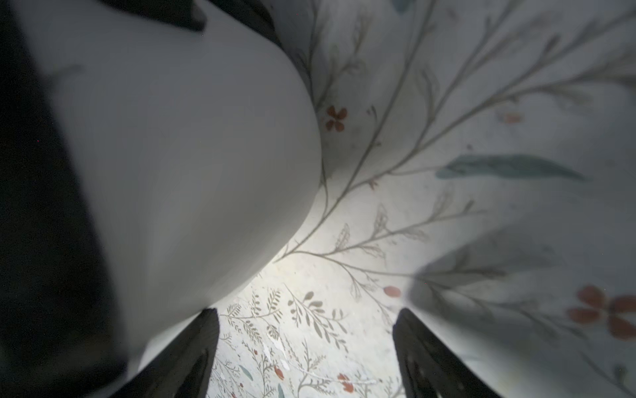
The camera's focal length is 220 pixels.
Depth estimate for point <226, 340>, please. Use cm. Answer in JSON.
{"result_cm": 26.0}
Depth estimate for point <496, 104>, please. Use cm. Answer in JSON.
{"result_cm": 6.7}
Depth estimate for point <318, 189>, please. Use cm. Answer in JSON.
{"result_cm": 11.8}
Depth estimate for point <537, 354>, please. Use cm. Answer in JSON.
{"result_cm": 7.5}
Depth estimate for point <471, 333>, please. Use cm. Answer in JSON.
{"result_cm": 8.7}
Depth estimate for point <513, 224>, please. Use cm. Answer in JSON.
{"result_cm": 7.1}
Judging from the image, how far is point <557, 170> from point <513, 224>, in cm? Answer in JSON.
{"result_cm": 1.8}
Estimate the true distance between point <471, 333> and point <537, 354>. Use cm. Answer in JSON.
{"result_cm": 1.8}
